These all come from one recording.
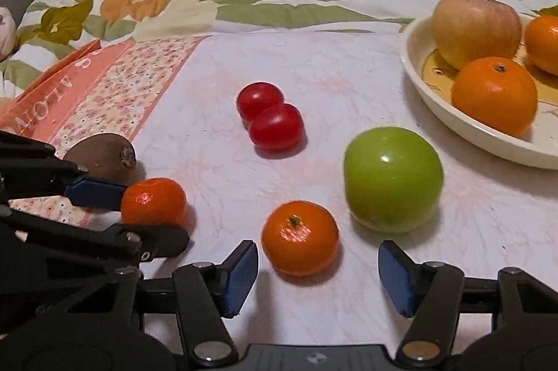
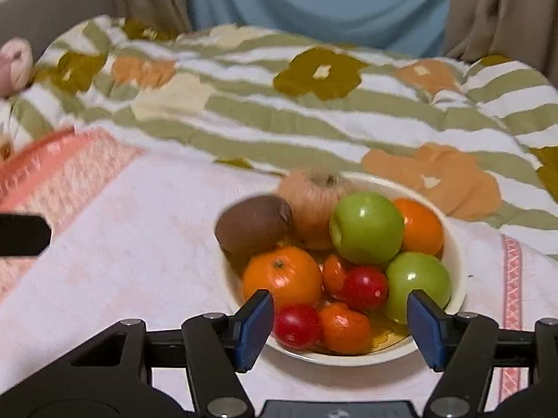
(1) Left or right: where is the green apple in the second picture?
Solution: right
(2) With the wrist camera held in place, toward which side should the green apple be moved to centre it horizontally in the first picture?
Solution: left
